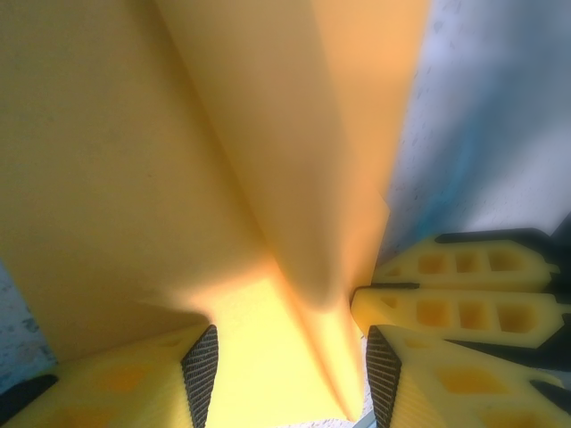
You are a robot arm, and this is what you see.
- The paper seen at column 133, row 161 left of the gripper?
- yep
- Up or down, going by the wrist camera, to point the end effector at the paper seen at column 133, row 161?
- up
